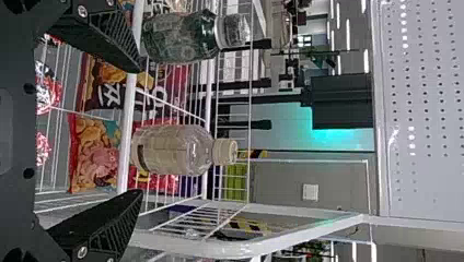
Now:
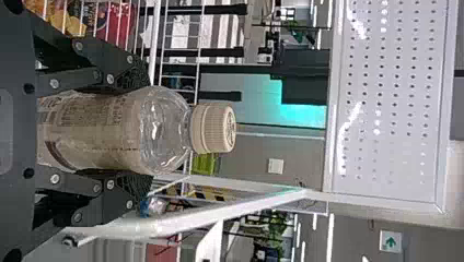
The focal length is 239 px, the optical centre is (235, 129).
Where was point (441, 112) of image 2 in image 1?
out of view
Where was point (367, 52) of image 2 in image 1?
[407, 72]
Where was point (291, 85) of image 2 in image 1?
[322, 111]
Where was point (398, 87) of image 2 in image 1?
[444, 103]
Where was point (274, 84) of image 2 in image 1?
[304, 111]
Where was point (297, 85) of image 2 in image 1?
[328, 110]
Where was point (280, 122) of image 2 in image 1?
[312, 147]
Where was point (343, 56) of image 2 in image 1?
[384, 77]
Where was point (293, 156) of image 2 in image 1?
[328, 181]
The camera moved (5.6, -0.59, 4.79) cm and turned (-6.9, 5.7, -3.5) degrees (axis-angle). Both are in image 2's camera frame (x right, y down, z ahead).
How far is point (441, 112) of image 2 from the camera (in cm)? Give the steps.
Same point in image 1: out of view, so can't triangulate
Depth by eye ≈ 38.5 cm
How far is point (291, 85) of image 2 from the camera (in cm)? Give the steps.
Same point in image 1: (322, 111)
Lens distortion: small
Without the rotation = (322, 111) rotated by (6.9, -5.7, 3.5) degrees = (299, 87)
Disparity in x = 299 − 291 = 8 px, too small to triangulate
Depth by eye ≈ 137.3 cm
